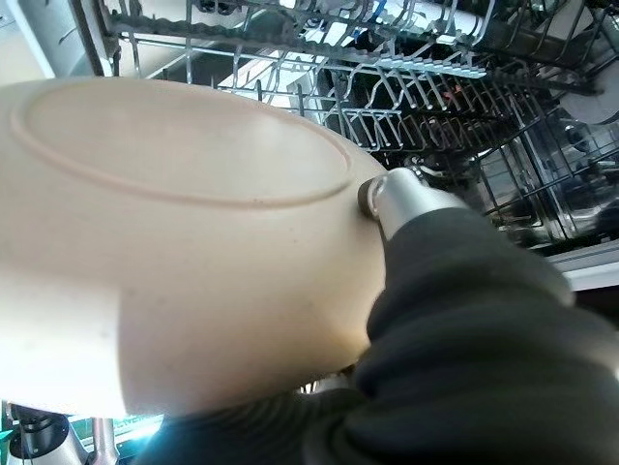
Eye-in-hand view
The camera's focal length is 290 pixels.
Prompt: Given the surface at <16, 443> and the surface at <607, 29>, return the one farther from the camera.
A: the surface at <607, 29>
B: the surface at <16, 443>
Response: B

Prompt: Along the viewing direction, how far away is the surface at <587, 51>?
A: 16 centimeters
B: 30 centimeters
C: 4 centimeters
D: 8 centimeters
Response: B

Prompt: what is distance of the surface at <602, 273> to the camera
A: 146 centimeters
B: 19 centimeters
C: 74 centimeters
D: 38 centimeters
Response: B

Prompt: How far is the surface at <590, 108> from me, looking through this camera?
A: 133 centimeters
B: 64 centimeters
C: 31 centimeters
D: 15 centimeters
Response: C

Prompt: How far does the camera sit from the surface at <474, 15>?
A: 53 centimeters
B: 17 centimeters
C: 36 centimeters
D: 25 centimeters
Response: D

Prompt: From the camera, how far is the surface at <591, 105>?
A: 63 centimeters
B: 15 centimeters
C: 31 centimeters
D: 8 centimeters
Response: C

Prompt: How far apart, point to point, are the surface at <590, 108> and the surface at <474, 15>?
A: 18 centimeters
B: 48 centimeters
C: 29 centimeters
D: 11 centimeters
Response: A

